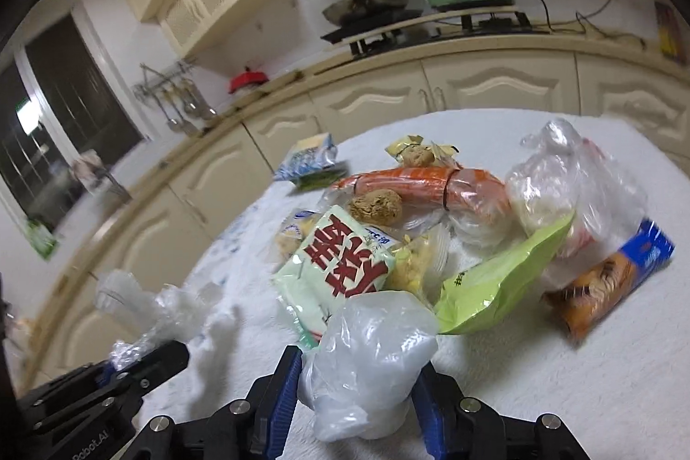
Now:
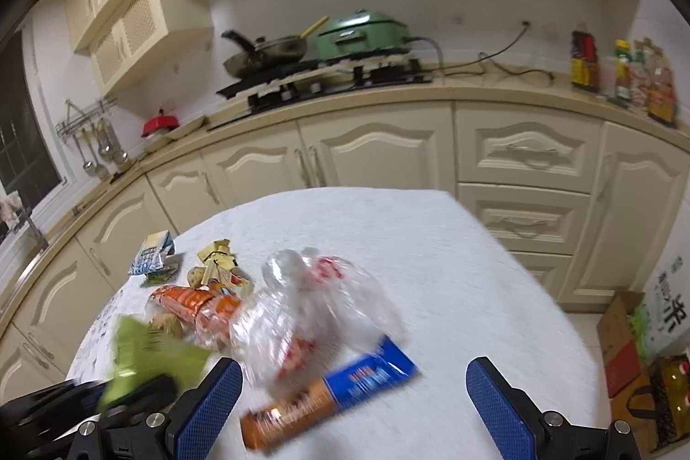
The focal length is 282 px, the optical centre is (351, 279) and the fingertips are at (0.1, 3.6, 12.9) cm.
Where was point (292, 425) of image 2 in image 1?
[609, 298]
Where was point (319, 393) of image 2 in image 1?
[623, 264]
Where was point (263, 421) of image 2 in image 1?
[580, 296]
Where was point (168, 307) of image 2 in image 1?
[380, 187]
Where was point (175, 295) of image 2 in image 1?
[389, 174]
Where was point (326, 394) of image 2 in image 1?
[629, 265]
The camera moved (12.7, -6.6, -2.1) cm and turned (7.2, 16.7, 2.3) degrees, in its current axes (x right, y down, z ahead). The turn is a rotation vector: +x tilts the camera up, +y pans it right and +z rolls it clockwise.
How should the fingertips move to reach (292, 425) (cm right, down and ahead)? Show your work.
Match in image 1: (609, 298)
Lens distortion: too large to triangulate
Estimated depth ~ 13.7 cm
Right of the camera ~ -3.3 cm
Down from the camera ~ 8.0 cm
From the fingertips = (right, down, depth) - fingertips = (-3.3, 8.0, 13.7) - (0.1, 3.6, 12.9) = (-3.4, 4.4, 0.8) cm
Between the fingers? no
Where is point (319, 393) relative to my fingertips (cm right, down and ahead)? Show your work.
Match in image 1: (623, 264)
Lens distortion: too large to triangulate
Estimated depth ~ 14.4 cm
Right of the camera ~ -1.8 cm
Down from the camera ~ 6.2 cm
From the fingertips = (right, down, depth) - fingertips = (-1.8, 6.2, 14.4) - (0.1, 3.6, 12.9) = (-1.9, 2.6, 1.5) cm
Between the fingers? no
